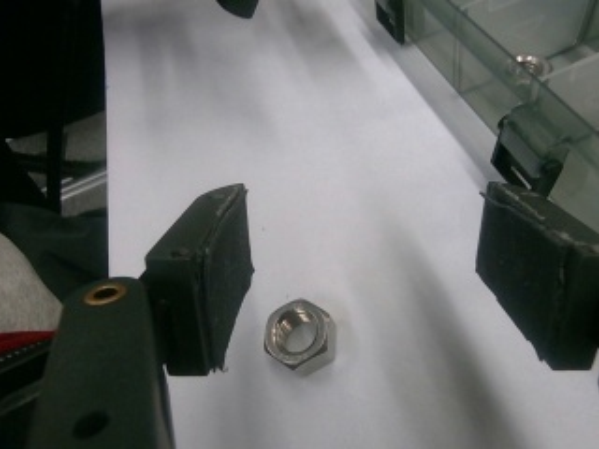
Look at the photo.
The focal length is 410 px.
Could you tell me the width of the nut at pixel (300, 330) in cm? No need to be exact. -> 2
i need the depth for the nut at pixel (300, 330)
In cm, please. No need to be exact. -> 14
